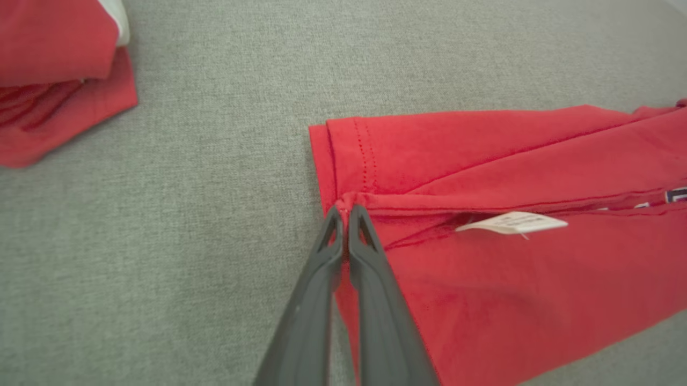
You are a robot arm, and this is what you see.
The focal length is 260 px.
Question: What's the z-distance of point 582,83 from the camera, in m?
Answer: 0.184 m

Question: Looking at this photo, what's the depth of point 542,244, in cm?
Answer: 12.1 cm

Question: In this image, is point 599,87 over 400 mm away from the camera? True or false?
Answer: false

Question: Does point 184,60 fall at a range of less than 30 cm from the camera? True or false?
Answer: true

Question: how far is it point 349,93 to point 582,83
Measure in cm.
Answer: 18.2 cm

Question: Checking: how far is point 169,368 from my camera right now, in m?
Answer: 0.093 m

